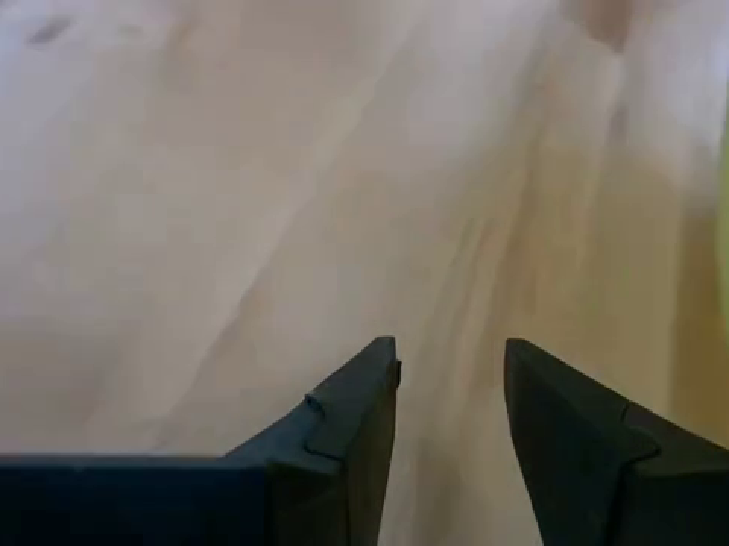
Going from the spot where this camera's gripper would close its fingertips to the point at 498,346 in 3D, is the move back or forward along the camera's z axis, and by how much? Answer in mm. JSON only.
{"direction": "forward", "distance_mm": 29}

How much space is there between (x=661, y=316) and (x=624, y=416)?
0.12 metres

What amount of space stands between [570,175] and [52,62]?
16.0 cm

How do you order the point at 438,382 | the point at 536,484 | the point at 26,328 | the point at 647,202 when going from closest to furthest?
the point at 536,484, the point at 26,328, the point at 438,382, the point at 647,202

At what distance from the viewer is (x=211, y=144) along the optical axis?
0.438ft

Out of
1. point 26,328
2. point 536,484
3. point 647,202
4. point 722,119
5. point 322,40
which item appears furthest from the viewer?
point 722,119

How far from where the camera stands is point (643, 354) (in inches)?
6.01

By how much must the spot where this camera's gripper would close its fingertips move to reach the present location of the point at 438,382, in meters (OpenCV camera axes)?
(-0.002, 0.009, 0.019)

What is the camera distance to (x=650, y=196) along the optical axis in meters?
0.19

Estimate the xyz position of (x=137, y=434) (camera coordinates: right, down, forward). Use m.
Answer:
(-0.046, 0.033, 0.103)

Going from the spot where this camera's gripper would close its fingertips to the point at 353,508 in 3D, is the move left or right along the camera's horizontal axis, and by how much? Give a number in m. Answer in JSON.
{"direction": "left", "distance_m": 0.022}

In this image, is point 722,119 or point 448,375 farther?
point 722,119

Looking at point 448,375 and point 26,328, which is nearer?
point 26,328

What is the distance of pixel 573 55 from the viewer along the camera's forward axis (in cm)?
20.5

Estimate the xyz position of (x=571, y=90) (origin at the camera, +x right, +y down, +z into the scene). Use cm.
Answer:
(8.5, -7.6, 19.5)

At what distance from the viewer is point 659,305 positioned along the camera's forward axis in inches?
6.46

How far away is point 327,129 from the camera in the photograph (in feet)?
0.48

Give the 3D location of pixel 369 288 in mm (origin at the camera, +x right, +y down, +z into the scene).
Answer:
(2, 4, 132)

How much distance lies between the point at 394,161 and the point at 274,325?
0.06 m

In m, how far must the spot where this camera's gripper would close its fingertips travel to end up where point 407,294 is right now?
0.03

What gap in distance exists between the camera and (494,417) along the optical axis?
128mm

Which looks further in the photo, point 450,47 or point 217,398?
point 450,47

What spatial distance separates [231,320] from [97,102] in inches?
2.55

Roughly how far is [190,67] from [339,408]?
11.2cm

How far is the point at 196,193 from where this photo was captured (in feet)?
0.42

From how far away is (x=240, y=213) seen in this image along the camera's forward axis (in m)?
0.13

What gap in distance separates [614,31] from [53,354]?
0.26 m
